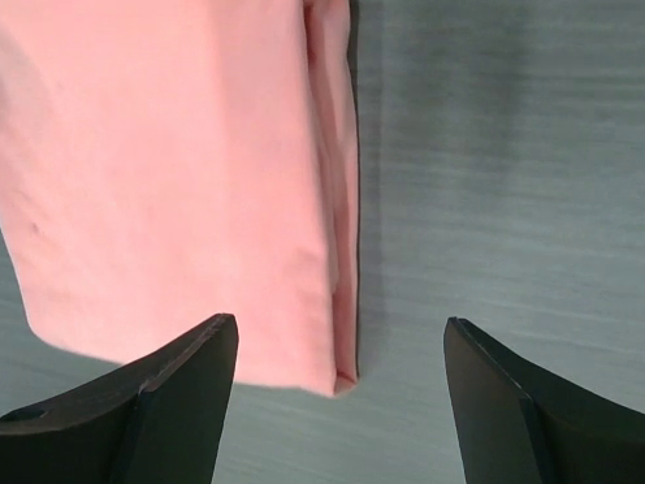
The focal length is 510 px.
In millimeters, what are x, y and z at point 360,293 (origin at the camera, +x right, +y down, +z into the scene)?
(20, 27, 266)

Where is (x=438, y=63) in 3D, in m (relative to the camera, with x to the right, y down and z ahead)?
(0.048, -0.074, 0.211)

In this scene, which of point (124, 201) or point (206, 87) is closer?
point (206, 87)

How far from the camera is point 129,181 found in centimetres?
26.4

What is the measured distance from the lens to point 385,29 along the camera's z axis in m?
0.215

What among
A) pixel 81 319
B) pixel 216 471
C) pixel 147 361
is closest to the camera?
pixel 147 361

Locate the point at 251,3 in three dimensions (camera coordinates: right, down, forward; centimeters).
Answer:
(-2.8, -9.4, 20.5)

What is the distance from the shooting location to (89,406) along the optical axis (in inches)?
3.08

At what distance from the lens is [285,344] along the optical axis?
260 mm

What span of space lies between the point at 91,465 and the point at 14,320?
398 mm

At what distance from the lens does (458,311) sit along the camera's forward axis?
24.7 cm

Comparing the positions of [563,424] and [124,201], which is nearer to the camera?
[563,424]

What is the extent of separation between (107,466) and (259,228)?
0.175 metres

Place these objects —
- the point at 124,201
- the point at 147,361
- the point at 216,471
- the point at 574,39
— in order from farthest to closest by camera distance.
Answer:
the point at 216,471 > the point at 124,201 > the point at 574,39 > the point at 147,361

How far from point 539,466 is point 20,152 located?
0.299m

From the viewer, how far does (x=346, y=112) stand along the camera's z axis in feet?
0.751

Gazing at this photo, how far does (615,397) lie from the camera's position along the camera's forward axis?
0.755 ft

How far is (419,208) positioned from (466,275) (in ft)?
0.128

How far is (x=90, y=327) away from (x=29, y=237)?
6.2 cm

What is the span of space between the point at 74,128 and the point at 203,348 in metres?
0.199

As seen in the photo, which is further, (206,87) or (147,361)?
(206,87)

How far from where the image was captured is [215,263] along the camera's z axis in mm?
260

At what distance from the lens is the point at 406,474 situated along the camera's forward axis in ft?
0.984
